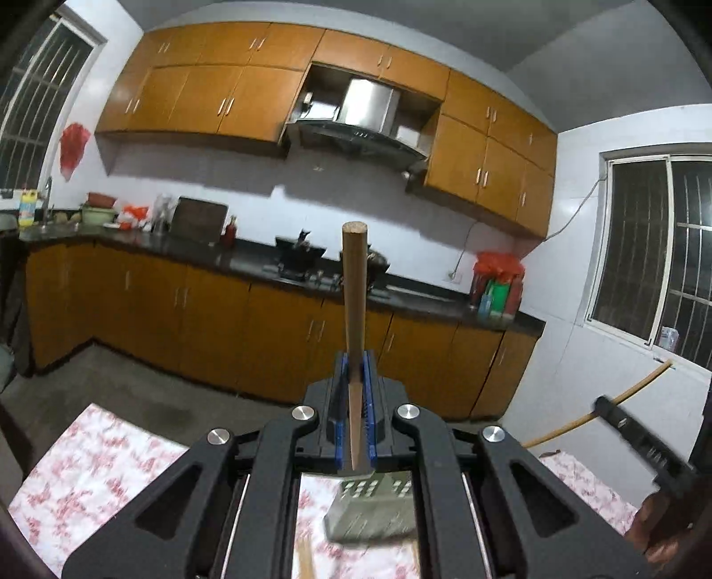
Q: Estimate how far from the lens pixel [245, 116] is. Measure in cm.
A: 132.0 cm
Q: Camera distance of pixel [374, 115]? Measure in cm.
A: 149.3 cm
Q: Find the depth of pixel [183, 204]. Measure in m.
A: 1.648 m
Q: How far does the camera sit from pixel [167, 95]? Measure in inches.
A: 46.3 in
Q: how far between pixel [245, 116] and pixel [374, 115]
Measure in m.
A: 0.806 m
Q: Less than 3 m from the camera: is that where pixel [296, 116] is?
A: yes
